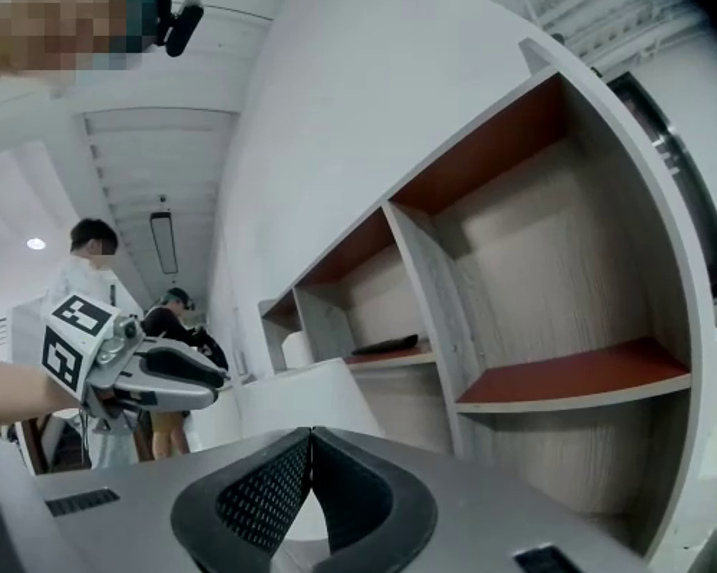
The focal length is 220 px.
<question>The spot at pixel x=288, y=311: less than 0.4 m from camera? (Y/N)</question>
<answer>N.</answer>
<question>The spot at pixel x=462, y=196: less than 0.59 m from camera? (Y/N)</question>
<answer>Y.</answer>
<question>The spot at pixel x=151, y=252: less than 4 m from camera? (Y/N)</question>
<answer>Y.</answer>
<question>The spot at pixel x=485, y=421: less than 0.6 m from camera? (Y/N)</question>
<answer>Y.</answer>
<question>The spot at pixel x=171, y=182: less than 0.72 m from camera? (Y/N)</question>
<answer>N.</answer>
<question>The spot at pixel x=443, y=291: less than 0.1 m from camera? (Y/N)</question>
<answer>N.</answer>
